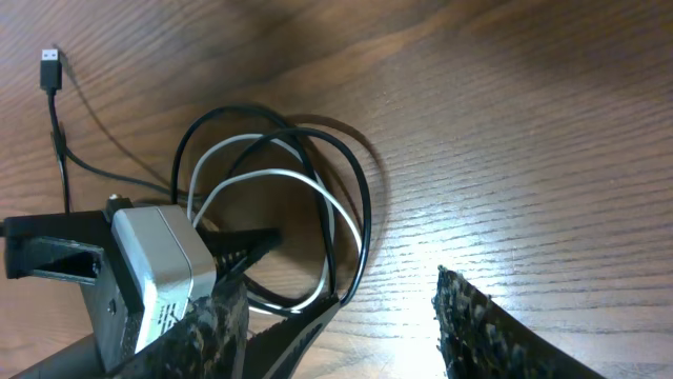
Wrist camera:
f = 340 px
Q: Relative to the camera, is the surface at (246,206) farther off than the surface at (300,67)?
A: yep
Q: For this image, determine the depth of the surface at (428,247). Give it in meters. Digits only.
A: 0.20
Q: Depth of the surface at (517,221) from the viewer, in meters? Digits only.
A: 0.18
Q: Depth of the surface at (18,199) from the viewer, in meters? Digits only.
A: 0.42
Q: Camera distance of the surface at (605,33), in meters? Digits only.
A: 0.14
